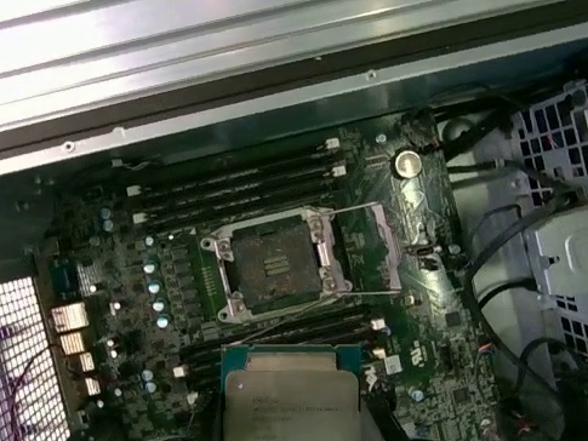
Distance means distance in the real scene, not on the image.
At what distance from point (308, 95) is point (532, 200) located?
0.249 m

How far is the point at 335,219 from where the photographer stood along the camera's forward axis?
1.201ft

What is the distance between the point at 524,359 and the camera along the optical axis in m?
0.363

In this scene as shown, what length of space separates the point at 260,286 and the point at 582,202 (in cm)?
22.1

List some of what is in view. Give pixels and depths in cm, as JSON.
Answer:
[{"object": "cpu", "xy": [290, 429], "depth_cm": 15.1}]

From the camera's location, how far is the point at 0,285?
0.272 m

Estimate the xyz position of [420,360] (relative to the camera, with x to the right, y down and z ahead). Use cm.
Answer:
(9.6, 10.7, 37.1)

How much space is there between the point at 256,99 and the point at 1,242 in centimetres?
15.8

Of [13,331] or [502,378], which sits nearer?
[13,331]

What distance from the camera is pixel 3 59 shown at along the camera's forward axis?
36.5cm

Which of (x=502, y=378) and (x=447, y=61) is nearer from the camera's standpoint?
(x=447, y=61)

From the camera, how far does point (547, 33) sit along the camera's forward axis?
22.1 centimetres

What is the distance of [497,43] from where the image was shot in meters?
0.220

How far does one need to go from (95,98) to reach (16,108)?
0.063 m

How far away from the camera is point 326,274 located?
14.23 inches

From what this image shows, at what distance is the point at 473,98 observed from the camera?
0.388 meters

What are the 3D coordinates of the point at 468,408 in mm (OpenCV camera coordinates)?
(133, 145, 374)

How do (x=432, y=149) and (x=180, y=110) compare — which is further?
(x=432, y=149)
